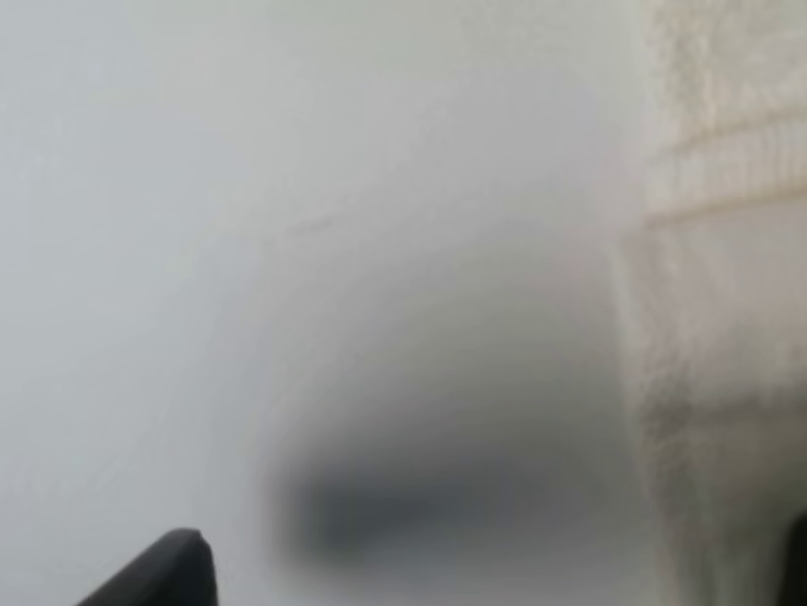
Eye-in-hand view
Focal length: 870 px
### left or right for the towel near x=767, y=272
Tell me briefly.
Right, as far as I can tell.

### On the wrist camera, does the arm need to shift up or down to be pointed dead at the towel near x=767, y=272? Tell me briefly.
Up, in its own frame.

